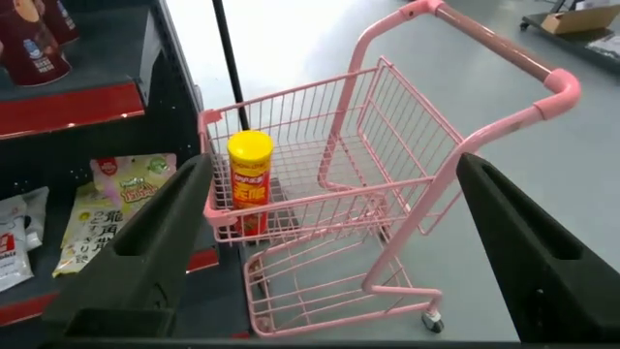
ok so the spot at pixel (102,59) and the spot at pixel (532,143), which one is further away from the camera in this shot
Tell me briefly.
The spot at pixel (532,143), by depth.
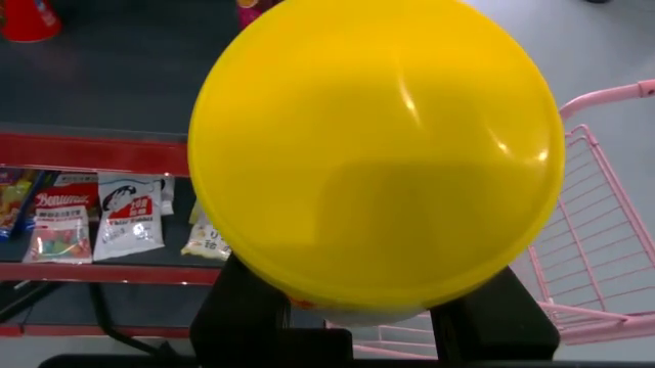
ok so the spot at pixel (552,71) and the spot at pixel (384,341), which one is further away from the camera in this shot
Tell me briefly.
The spot at pixel (552,71), by depth.
